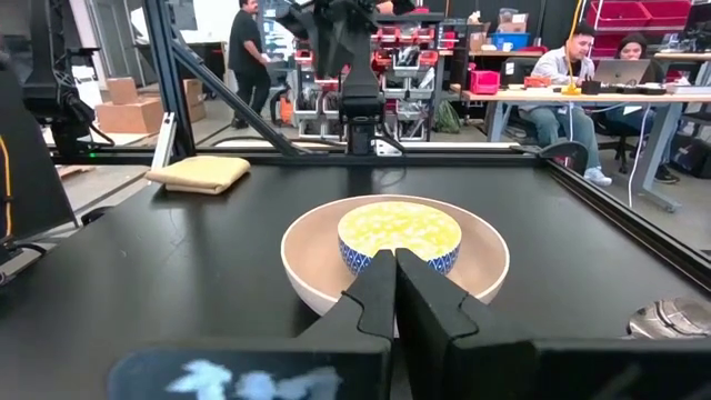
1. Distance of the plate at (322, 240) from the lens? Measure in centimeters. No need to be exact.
40 centimeters
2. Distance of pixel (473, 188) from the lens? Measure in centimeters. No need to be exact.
61 centimeters
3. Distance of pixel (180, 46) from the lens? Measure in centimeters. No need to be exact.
63 centimeters
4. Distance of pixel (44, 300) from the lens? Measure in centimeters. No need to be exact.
34 centimeters
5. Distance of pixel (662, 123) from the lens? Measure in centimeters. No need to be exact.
222 centimeters
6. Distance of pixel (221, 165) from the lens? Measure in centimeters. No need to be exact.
64 centimeters
